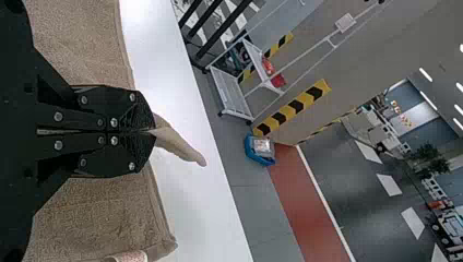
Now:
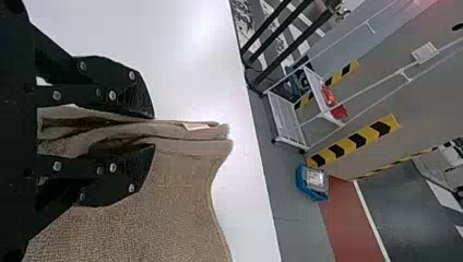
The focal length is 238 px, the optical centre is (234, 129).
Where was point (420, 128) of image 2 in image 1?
[346, 90]
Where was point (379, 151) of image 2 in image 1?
[315, 114]
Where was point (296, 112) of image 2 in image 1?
[240, 86]
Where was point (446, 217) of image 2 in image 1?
[371, 170]
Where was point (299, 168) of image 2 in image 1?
[247, 138]
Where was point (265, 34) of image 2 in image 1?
[201, 8]
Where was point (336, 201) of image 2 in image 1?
[283, 164]
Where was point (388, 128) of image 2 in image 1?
[320, 92]
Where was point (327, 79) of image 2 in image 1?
[265, 51]
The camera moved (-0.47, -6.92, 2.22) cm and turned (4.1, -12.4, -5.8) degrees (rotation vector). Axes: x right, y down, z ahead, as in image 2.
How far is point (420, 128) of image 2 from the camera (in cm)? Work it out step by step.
Match in image 1: (346, 90)
Lens distortion: small
Corrected for the turn = (346, 90) rotated by (-4.1, 12.4, 5.8) degrees = (419, 119)
Shift in y = 119 − 128 = -9 px, too small to triangulate
Depth ≈ 176.7 cm
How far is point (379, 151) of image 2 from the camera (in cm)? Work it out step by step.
Match in image 1: (315, 114)
Lens distortion: small
Corrected for the turn = (315, 114) rotated by (-4.1, 12.4, 5.8) degrees = (378, 142)
Shift in y = 142 − 151 = -9 px, too small to triangulate
Depth ≈ 201.2 cm
